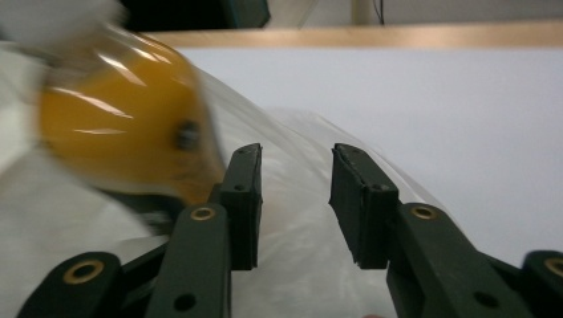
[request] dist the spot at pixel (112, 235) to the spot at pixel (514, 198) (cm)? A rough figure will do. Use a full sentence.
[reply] The actual distance between the spot at pixel (112, 235) and the spot at pixel (514, 198) is close to 27 cm.
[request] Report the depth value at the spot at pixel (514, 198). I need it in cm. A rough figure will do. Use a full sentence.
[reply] The camera is separated from the spot at pixel (514, 198) by 18 cm.
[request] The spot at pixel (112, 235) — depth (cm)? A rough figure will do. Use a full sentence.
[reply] Relative to the camera, the spot at pixel (112, 235) sits at a depth of 21 cm.
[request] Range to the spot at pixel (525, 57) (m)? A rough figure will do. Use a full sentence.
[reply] From the lens, the spot at pixel (525, 57) is about 0.27 m away.
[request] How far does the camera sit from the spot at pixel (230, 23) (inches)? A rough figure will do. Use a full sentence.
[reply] Relative to the camera, the spot at pixel (230, 23) sits at a depth of 58 in.
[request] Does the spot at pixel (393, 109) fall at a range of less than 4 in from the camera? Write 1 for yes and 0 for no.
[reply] 0
